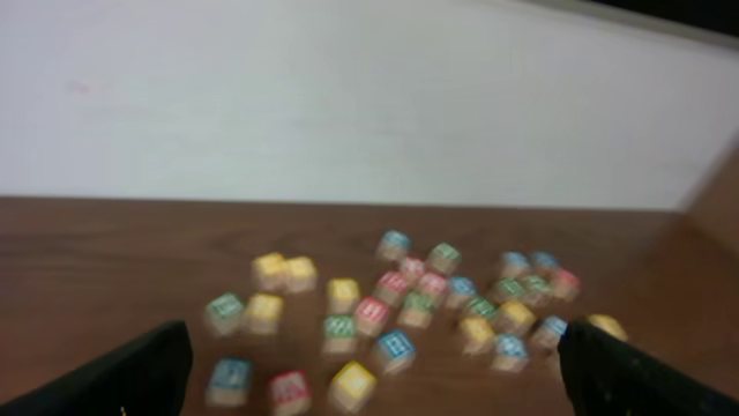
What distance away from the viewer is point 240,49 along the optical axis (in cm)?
47.8

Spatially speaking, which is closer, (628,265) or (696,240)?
(628,265)

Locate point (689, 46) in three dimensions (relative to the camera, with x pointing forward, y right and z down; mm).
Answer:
(649, 555, -282)

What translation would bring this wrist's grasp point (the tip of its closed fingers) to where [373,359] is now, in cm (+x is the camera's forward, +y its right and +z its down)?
(34.2, 0.2, 14.3)

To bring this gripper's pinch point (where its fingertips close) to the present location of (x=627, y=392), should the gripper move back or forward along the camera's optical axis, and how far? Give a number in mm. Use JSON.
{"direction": "back", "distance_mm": 24}

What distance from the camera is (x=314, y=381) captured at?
0.401 metres

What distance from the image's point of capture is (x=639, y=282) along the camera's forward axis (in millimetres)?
678

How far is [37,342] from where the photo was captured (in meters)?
0.371

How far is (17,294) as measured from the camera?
1.334 feet

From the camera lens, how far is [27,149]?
1.603 ft

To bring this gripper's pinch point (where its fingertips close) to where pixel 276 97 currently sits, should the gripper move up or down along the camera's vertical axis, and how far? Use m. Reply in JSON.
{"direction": "up", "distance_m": 0.189}

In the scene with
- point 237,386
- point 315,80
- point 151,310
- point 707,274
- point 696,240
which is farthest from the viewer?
point 696,240

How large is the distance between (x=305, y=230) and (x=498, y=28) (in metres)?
0.416

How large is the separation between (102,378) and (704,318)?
853 mm

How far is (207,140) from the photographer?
0.541m

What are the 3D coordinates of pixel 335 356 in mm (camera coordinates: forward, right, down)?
(431, -42, 170)

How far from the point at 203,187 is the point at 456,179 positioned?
1.439ft

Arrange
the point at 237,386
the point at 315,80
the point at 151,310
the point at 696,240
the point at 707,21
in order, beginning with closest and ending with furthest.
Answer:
the point at 237,386 < the point at 151,310 < the point at 315,80 < the point at 707,21 < the point at 696,240

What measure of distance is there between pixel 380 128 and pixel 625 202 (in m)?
0.661

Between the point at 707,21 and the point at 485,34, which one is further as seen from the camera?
the point at 707,21

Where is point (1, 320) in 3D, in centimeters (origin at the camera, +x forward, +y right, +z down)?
(38.1, -37.9, 11.5)

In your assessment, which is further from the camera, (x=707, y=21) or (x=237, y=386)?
(x=707, y=21)

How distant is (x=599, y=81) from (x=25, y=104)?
84.8 centimetres

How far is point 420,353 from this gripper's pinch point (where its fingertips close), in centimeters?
39.5

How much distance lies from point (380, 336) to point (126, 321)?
0.288 metres

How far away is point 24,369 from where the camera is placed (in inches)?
13.80

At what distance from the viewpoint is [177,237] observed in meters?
0.521
